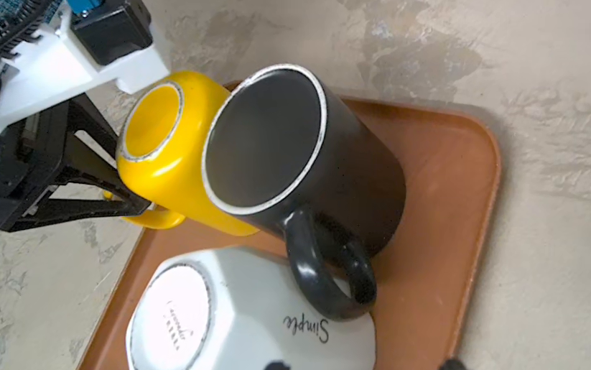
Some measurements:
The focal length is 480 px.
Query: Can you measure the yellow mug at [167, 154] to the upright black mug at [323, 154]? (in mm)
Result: Approximately 108 millimeters
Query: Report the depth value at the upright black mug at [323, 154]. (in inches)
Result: Approximately 9.0 inches
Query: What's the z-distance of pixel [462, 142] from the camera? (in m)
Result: Approximately 0.288 meters
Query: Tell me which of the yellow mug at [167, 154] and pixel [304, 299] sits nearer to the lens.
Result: Pixel [304, 299]
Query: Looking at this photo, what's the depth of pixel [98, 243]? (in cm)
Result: Approximately 47.4 centimeters
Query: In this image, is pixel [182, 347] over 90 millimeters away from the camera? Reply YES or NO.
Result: YES
